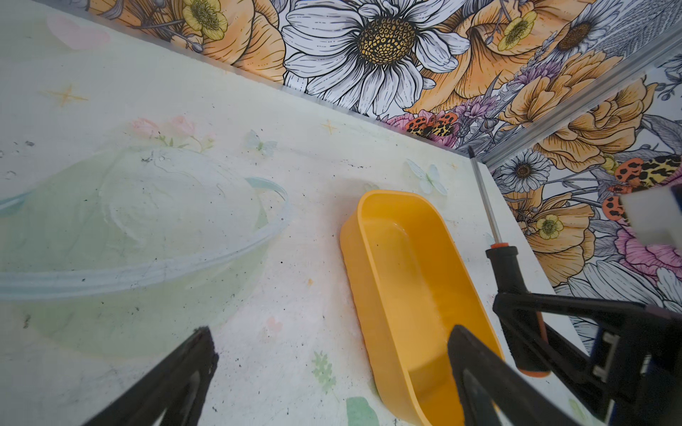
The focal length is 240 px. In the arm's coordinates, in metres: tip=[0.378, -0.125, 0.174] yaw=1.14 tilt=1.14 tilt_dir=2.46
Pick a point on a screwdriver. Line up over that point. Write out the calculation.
Screwdriver: pixel (501, 253)
Where the gripper would land: (243, 370)
Offset right in the image ≈ 0.182 m
Offset up in the image ≈ 0.079 m
Image right, in the arm's axes = (cos(yaw), sin(yaw)) = (cos(1.14), sin(1.14)) = (0.418, 0.909)
Image up, in the arm's axes = (-sin(yaw), cos(yaw)) = (-0.909, 0.418)
Move = offset right × image right + offset up × image up = 0.182 × (0.418, 0.909) + 0.079 × (-0.909, 0.418) = (0.004, 0.198) m
Goal = tip + move = (0.378, -0.125) + (0.004, 0.198) = (0.382, 0.073) m
Length of the move = √(0.004² + 0.198²) = 0.198 m
Already lined up (within 0.02 m)? 0.198 ≥ 0.02, so no
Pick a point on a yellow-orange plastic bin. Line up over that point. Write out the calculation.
Yellow-orange plastic bin: pixel (413, 289)
Where the gripper would land: (243, 370)
Offset right in the image ≈ 0.223 m
Offset up in the image ≈ 0.097 m
Image right, in the arm's axes = (cos(yaw), sin(yaw)) = (cos(1.14), sin(1.14)) = (0.418, 0.909)
Image up, in the arm's axes = (-sin(yaw), cos(yaw)) = (-0.909, 0.418)
Move = offset right × image right + offset up × image up = 0.223 × (0.418, 0.909) + 0.097 × (-0.909, 0.418) = (0.005, 0.243) m
Goal = tip + move = (0.378, -0.125) + (0.005, 0.243) = (0.383, 0.118) m
Length of the move = √(0.005² + 0.243²) = 0.243 m
Already lined up (within 0.02 m)? 0.243 ≥ 0.02, so no
